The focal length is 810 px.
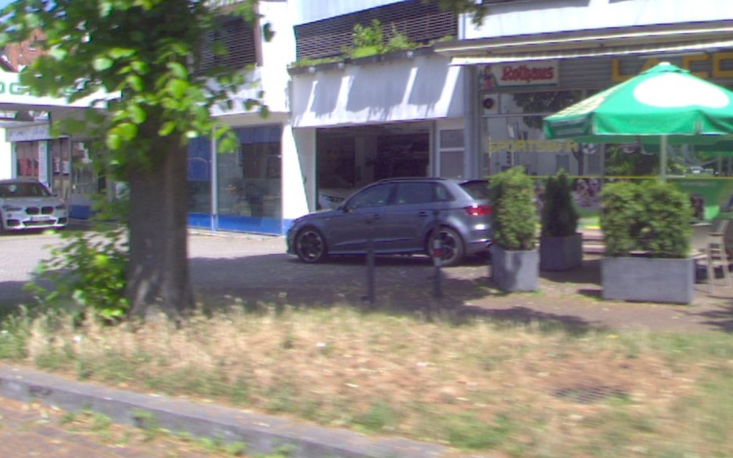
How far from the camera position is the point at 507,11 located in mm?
15170

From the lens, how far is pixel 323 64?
1917 centimetres

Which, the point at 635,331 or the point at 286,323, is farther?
the point at 635,331

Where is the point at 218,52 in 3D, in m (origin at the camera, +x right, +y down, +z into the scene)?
(-1.03, -1.21, 5.89)

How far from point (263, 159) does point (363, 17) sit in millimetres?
11222

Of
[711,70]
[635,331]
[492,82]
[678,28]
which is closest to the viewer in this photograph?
[635,331]

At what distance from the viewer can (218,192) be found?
929 inches

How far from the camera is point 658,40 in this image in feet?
42.2

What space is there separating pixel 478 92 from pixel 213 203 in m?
10.6

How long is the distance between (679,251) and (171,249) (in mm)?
5396

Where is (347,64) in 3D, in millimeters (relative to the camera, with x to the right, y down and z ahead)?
(-382, -3632, 18692)

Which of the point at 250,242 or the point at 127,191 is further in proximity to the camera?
the point at 250,242

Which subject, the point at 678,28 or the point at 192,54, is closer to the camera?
the point at 192,54

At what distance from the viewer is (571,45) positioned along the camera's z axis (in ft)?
44.7

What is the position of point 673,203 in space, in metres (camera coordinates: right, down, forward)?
(3.41, -0.27, 8.63)

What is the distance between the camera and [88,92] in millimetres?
6534

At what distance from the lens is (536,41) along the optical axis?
542 inches

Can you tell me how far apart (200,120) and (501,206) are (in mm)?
5036

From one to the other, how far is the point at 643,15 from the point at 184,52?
10374mm

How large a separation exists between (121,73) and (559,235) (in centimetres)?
767

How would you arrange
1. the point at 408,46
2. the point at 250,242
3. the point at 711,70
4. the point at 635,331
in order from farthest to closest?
1. the point at 250,242
2. the point at 408,46
3. the point at 711,70
4. the point at 635,331

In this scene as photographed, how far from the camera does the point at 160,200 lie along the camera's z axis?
21.6 feet

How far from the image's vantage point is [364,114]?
724 inches
